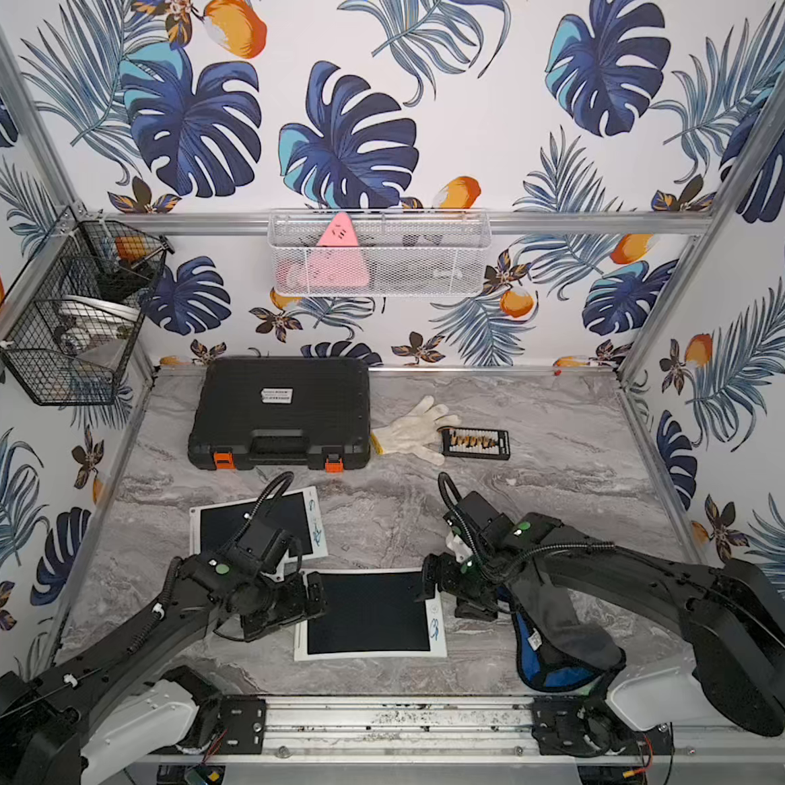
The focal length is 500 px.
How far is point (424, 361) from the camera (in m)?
1.28
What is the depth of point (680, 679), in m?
0.52
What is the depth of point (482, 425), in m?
1.14
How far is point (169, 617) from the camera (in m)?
0.53
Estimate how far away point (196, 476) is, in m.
1.05
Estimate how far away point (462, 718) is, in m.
0.77
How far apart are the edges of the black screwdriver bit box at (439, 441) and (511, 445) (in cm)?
15.2
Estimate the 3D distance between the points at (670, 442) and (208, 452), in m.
1.00
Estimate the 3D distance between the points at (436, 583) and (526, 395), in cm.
60.8
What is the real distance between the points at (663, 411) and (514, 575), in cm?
73.7
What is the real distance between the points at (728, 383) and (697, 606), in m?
0.64
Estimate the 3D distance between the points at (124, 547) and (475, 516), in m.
0.67
